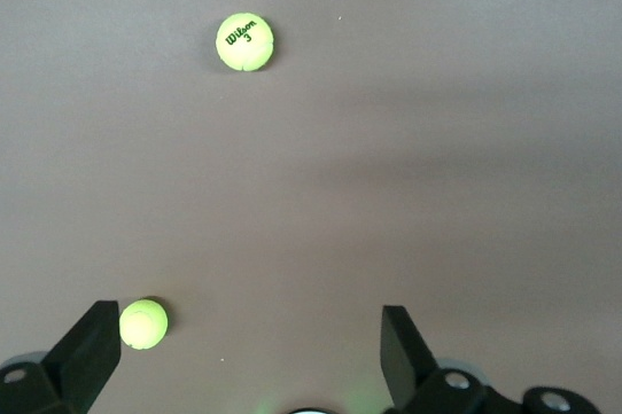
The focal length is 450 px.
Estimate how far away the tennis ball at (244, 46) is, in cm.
52.1
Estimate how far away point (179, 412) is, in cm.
71.4
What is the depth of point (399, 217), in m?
0.63
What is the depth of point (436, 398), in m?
0.10
